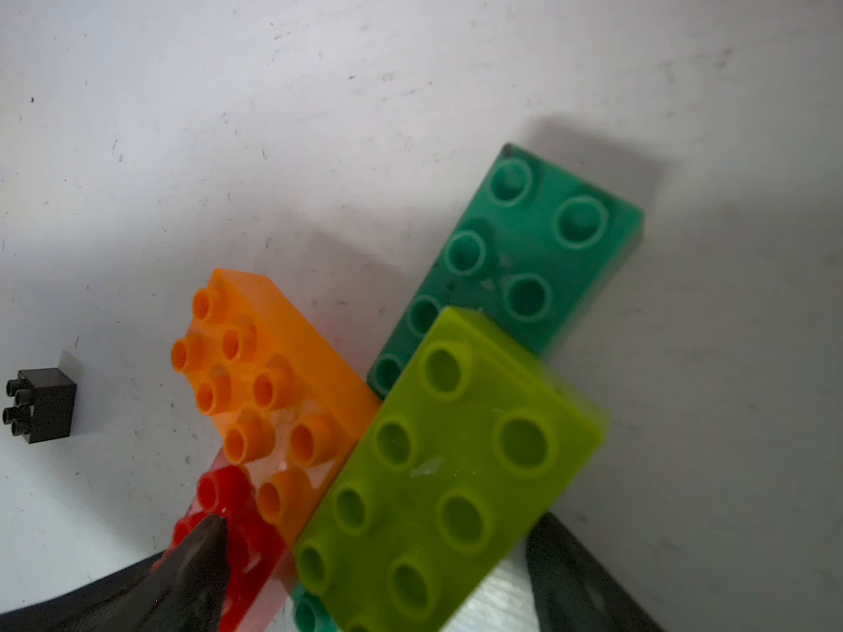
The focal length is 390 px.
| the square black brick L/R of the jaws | Left. |
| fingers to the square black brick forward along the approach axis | 11.4 cm. |
